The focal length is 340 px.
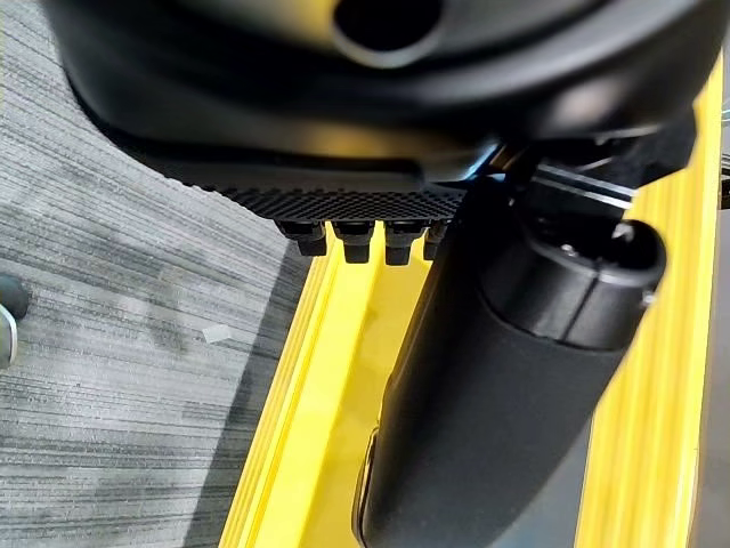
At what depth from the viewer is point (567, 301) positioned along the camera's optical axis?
0.045 metres

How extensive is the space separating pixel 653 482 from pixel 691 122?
10.28 inches

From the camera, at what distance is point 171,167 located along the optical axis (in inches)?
2.23

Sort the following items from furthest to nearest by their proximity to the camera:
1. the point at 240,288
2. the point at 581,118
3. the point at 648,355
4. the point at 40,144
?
the point at 240,288, the point at 40,144, the point at 648,355, the point at 581,118

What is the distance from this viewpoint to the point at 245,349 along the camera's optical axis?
0.636m

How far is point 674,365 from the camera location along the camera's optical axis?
0.767 ft

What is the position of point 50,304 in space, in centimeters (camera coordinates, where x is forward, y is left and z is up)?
(44.5, 43.0, -2.4)

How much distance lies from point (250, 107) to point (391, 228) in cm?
8.7

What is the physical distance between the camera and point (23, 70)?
41.7 centimetres

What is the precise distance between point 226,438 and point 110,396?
0.661ft

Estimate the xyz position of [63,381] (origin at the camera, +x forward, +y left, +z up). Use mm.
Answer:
(457, 425, -127)

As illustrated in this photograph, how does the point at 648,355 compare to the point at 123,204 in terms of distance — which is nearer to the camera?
the point at 648,355

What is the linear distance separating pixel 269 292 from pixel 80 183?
31.3 centimetres

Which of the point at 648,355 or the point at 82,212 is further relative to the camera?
the point at 82,212

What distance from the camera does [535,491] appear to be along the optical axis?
6.1 centimetres

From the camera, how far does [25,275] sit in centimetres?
42.7

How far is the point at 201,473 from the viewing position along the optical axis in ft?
1.935

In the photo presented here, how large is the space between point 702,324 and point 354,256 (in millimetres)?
248

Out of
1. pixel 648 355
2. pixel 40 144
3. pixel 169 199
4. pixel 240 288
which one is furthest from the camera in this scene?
pixel 240 288

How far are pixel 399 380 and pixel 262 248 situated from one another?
0.630 m

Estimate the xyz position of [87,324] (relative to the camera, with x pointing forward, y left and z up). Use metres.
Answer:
(0.473, 0.405, -0.053)

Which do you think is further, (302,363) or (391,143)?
(302,363)

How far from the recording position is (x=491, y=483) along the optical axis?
62 millimetres
